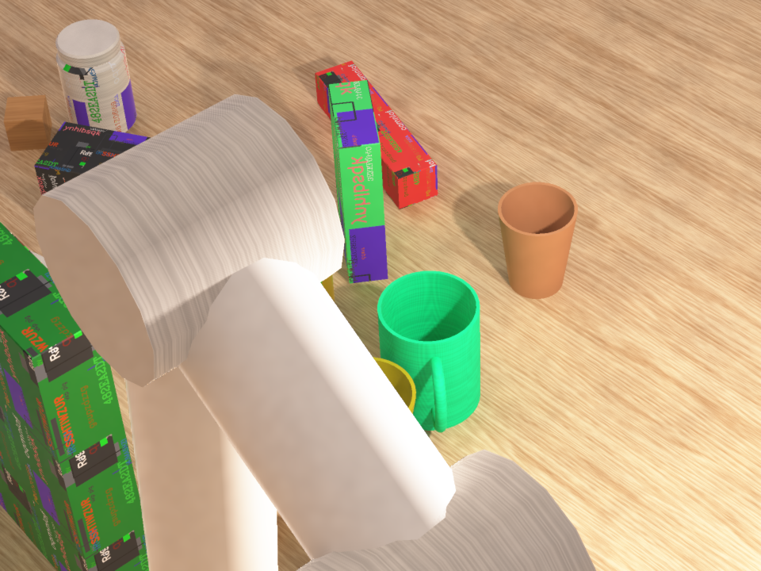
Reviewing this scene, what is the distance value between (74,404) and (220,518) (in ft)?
0.985

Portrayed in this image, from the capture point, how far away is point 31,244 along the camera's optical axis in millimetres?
1684

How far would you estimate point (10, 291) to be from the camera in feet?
3.960

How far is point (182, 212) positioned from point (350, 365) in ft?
0.331

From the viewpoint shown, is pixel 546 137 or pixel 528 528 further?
pixel 546 137

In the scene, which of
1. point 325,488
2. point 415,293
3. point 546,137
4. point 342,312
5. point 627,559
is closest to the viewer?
point 325,488

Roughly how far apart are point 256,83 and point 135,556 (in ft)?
2.110

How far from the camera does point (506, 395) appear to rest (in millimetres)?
1524

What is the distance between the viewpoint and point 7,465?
137.0 cm

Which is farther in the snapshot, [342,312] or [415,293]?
[342,312]

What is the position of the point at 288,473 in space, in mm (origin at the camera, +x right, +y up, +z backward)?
(-41, -83, -783)

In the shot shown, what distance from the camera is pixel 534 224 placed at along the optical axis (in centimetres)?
160.8

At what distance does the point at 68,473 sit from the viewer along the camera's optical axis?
4.099 feet

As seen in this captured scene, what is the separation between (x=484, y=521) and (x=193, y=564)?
254 millimetres

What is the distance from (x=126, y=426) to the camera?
4.981 ft

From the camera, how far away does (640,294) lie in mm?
1602

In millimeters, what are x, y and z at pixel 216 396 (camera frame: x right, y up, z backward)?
(-73, -50, -795)

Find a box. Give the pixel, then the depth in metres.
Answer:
(358, 180), 1.541 metres

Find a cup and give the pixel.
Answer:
[537,252]
